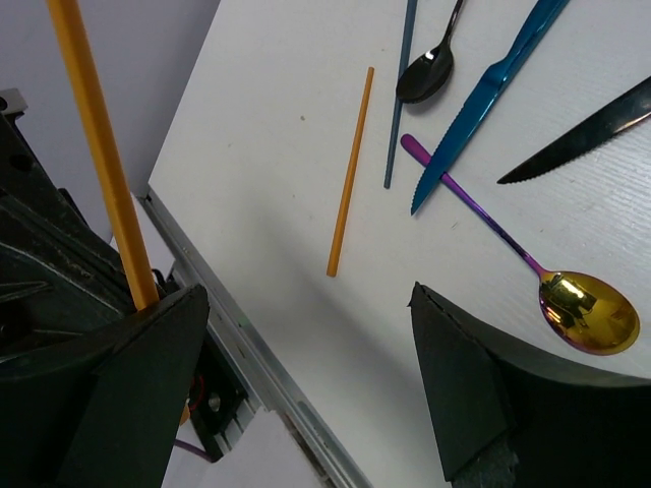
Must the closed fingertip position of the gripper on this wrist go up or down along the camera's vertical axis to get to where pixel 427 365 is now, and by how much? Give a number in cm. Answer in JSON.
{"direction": "down", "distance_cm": 2.0}

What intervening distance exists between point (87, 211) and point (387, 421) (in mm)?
561

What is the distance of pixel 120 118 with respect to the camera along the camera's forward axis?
574 millimetres

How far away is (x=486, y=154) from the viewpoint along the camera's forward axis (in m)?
0.279

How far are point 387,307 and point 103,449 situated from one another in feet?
0.847

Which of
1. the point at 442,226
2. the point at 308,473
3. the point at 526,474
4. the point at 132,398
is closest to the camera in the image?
the point at 526,474

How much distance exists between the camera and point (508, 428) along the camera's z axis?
2.82 inches

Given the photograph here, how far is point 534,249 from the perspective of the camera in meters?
0.254

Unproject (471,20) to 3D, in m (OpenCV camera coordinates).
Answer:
(0.109, -0.171, 0.295)

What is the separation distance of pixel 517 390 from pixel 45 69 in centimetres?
62.3

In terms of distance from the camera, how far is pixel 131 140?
60.1 centimetres

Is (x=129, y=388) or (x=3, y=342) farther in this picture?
(x=3, y=342)

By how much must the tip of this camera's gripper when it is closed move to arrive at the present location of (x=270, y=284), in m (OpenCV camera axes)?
(-0.051, 0.019, 0.262)

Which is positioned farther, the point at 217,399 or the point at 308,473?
the point at 217,399

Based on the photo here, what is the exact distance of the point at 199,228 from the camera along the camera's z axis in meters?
0.508

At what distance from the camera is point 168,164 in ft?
1.902

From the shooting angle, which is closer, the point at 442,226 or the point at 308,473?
the point at 442,226

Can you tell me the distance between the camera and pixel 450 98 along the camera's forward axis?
0.300 metres

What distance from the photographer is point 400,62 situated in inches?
12.98

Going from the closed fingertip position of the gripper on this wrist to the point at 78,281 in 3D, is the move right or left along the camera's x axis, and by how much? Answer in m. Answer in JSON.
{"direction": "left", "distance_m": 0.070}

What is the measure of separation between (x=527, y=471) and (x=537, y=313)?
204 millimetres

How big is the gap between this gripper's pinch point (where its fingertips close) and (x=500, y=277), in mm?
169

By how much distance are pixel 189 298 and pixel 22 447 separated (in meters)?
0.070

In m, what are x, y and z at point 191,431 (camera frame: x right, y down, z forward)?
(-0.161, 0.217, 0.473)

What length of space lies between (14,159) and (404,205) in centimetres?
24.8

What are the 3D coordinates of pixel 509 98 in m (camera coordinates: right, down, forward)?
(0.126, -0.105, 0.272)

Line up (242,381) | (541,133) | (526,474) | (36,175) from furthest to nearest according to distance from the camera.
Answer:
1. (242,381)
2. (541,133)
3. (36,175)
4. (526,474)
